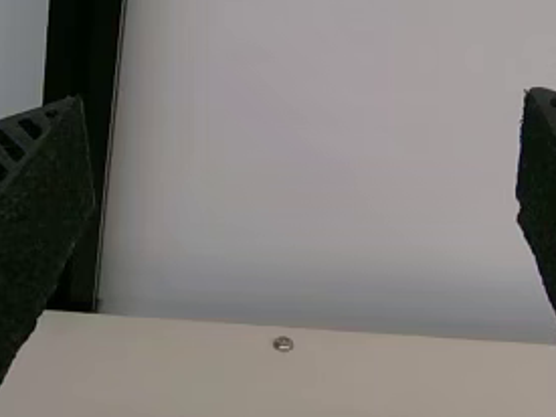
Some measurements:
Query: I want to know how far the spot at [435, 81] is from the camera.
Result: 56.7 centimeters
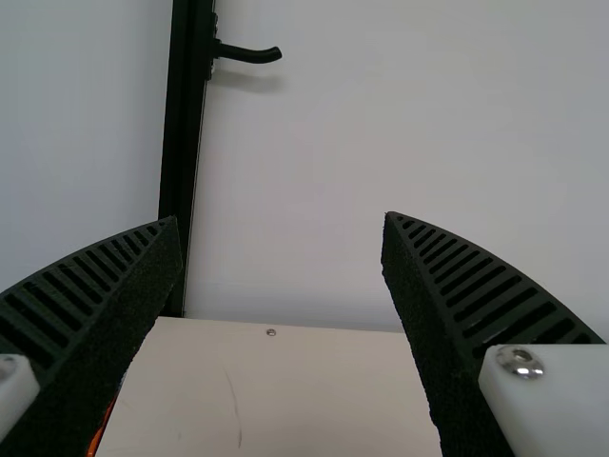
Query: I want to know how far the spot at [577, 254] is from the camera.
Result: 66.1 centimeters
